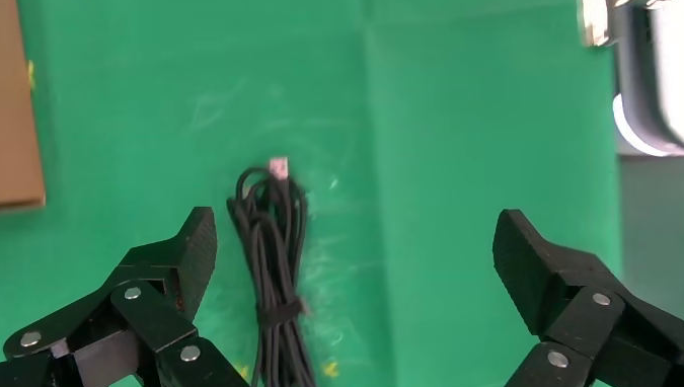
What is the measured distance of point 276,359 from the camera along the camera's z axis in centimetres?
28.7

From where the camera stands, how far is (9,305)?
315 mm

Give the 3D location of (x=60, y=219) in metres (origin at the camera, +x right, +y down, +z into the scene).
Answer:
(-0.200, 0.018, 0.306)

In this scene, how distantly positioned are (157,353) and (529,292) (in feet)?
0.336

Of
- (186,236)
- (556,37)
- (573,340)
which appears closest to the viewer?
(573,340)

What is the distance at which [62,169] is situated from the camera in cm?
30.2

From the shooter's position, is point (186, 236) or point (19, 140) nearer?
point (186, 236)

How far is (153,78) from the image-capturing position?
291 mm

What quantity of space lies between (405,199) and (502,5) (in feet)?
0.435

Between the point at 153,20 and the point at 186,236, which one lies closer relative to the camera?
the point at 186,236

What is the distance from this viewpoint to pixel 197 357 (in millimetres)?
84

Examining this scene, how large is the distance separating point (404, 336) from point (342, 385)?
0.056 m

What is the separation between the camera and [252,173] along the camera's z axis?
0.962ft

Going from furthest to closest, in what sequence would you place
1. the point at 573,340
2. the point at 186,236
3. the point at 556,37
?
the point at 556,37 > the point at 186,236 > the point at 573,340

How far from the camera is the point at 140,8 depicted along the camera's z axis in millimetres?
287

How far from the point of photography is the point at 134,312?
0.319 ft

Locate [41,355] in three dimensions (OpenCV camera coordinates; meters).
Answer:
(-0.060, 0.032, 0.086)

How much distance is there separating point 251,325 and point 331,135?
14.2 centimetres

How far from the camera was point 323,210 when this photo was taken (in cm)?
29.1

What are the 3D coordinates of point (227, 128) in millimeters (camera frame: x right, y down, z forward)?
(-76, -43, 291)

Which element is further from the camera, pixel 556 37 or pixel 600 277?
pixel 556 37

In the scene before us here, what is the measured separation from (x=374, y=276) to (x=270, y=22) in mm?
178

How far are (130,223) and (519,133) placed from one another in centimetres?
26.6
